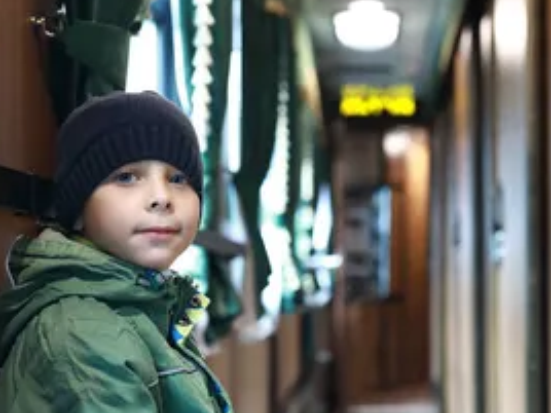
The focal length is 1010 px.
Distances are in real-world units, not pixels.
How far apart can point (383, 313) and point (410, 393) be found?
716mm

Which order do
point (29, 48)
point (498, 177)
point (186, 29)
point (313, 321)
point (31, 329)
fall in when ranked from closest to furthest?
1. point (31, 329)
2. point (29, 48)
3. point (186, 29)
4. point (498, 177)
5. point (313, 321)

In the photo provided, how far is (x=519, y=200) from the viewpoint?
303 centimetres

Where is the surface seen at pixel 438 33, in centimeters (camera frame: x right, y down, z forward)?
(95, -100, 585)

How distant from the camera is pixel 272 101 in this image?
3.40 metres

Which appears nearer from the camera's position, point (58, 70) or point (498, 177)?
point (58, 70)

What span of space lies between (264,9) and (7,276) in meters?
2.25

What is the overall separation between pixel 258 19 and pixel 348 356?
4621 millimetres

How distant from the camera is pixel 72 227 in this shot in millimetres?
1391

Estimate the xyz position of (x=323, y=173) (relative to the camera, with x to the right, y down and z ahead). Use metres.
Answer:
(0.36, -0.24, 7.39)

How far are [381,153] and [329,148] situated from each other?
90 cm

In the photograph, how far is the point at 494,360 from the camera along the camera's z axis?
3918mm

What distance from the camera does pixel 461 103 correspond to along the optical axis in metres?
5.30

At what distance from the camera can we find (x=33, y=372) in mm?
1139

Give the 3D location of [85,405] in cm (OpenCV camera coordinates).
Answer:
(-20, 22, 110)

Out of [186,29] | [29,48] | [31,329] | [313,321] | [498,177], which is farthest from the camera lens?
[313,321]

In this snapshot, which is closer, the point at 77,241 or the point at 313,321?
the point at 77,241

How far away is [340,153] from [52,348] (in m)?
6.64

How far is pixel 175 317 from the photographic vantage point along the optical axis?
135 cm

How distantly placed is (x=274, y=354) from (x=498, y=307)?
4.71 feet

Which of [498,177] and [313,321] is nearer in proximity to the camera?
[498,177]

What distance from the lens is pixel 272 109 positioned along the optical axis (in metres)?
3.40

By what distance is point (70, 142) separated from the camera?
135 cm
